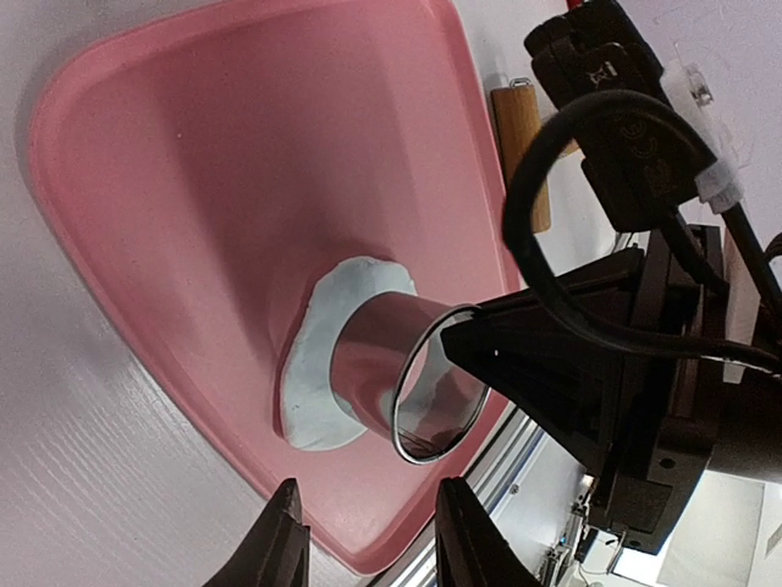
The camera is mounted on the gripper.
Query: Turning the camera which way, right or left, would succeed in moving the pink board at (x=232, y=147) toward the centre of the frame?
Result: Left.
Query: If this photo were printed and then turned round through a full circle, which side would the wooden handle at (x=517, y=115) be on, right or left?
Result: Right.
